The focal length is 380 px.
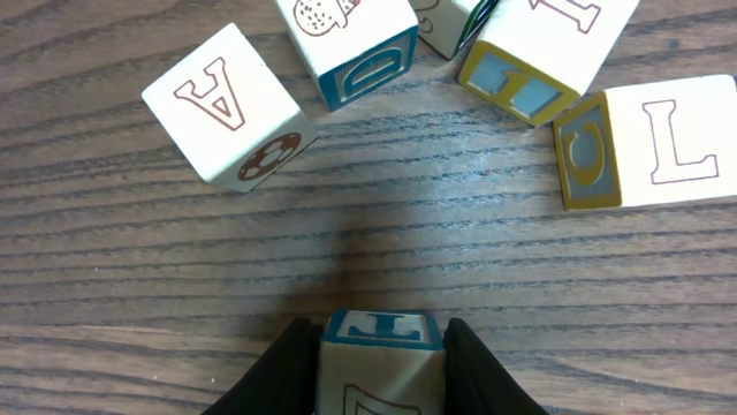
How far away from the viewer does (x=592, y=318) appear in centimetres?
11.7

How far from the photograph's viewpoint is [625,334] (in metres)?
0.116

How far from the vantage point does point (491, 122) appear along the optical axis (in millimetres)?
121

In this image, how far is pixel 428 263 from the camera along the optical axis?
0.119 metres

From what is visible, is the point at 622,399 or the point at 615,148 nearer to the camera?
the point at 615,148

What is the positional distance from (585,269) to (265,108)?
10.7 cm

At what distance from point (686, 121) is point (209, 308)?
143 millimetres

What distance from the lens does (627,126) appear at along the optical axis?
9.0cm

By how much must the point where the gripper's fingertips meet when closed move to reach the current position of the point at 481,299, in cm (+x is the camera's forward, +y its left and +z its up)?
(2.3, -3.6, 0.5)

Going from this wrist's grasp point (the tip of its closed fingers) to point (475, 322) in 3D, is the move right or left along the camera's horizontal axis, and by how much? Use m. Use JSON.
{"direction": "right", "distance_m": 0.034}

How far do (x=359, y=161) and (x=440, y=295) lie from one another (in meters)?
0.050

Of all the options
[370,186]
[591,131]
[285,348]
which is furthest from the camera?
[370,186]

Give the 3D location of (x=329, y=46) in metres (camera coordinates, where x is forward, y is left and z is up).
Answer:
(0.095, 0.010, 0.041)

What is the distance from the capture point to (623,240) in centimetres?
11.8

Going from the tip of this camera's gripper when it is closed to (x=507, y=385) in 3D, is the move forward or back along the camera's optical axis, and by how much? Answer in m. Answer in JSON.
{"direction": "back", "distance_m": 0.033}

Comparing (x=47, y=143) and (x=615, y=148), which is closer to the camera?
(x=615, y=148)

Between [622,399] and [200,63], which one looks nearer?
[200,63]

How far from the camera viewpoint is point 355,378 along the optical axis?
77 mm

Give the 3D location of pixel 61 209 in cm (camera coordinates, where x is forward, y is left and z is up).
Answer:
(12.5, 10.4, 0.0)

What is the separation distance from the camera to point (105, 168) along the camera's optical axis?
0.411 ft

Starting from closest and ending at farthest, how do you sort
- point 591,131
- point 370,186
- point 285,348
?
point 285,348 → point 591,131 → point 370,186

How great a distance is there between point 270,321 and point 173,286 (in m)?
0.034

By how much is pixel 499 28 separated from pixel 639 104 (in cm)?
3.9

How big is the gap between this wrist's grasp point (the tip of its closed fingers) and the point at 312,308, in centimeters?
3.0

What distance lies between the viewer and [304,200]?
0.122 metres

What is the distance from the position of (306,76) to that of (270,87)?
3.3cm

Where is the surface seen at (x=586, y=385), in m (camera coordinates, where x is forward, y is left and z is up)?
(0.116, -0.068, -0.055)
